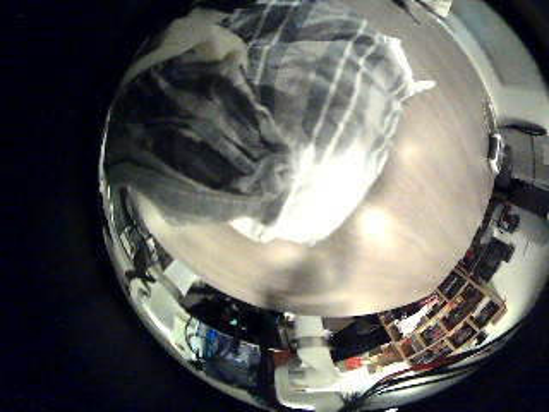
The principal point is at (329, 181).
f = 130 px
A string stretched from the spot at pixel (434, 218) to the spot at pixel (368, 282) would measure 21.9 cm.
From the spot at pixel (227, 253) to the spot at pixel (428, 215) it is 41.0 cm.
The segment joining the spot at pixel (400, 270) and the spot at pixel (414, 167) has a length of 26.0 cm.
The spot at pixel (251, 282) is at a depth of 18.9 cm.
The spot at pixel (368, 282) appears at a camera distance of 24.3 cm.
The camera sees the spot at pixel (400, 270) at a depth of 26.0 cm.
